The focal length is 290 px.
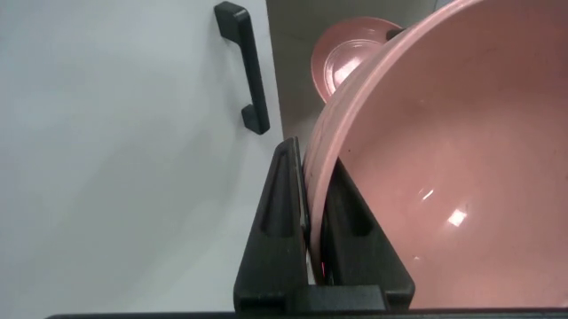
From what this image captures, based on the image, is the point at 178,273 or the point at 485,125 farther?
the point at 178,273

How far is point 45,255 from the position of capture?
7.00 inches

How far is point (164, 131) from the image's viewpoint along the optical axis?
197 millimetres

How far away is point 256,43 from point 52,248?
19.3 cm

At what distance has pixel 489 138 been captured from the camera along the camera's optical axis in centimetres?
15.3

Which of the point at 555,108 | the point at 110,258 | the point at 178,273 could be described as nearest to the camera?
the point at 555,108

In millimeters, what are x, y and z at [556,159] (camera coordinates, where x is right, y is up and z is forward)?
(142, 1, 147)

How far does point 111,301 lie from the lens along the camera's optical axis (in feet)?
0.80

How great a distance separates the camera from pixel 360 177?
142 millimetres

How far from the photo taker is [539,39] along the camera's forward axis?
0.12m

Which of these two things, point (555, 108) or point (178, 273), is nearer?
point (555, 108)

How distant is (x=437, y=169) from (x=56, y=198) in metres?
0.21

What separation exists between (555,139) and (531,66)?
0.04 meters

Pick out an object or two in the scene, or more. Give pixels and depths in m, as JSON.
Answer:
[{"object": "black handle", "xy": [247, 66], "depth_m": 0.193}, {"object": "pink bowl", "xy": [444, 168], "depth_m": 0.157}]

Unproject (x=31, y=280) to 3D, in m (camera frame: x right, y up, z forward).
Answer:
(-0.154, -0.073, 0.179)

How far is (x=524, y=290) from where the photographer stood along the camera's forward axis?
0.490 ft

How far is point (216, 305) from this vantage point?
408 millimetres

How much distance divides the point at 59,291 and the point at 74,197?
7.9 cm
